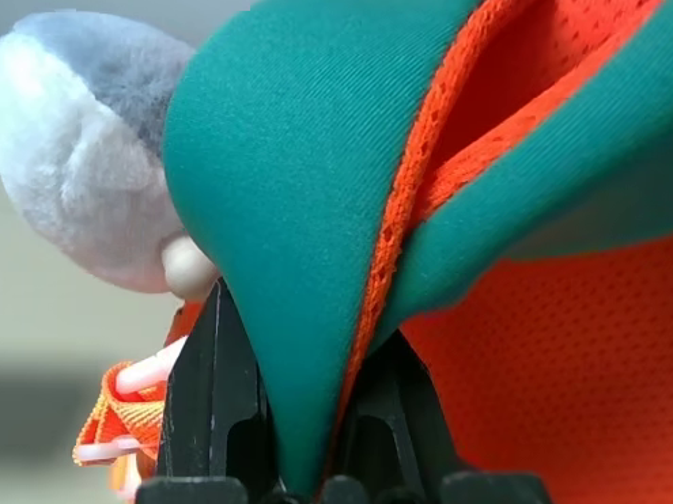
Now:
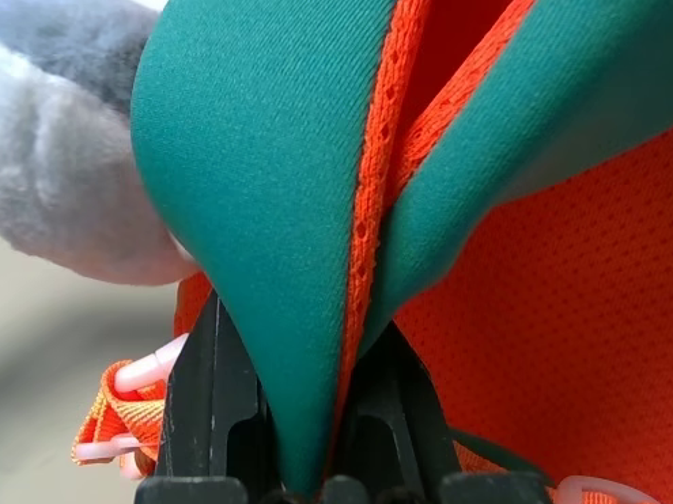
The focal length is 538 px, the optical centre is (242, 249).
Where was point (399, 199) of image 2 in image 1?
moved
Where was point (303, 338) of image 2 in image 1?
moved
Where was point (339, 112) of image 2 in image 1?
moved
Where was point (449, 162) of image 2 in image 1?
moved
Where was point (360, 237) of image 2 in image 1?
moved
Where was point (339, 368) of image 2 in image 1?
on the gripper
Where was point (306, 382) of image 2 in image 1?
moved
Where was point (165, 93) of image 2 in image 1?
moved
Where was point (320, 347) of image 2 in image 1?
moved
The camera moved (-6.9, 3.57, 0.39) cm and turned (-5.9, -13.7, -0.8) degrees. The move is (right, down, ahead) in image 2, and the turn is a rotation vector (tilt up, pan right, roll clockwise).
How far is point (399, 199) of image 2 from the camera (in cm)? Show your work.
Match in image 1: it moved, so can't triangulate
Estimated depth ≈ 7.0 cm
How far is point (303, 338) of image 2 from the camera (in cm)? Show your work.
Match in image 1: it moved, so can't triangulate
Estimated depth ≈ 7.5 cm
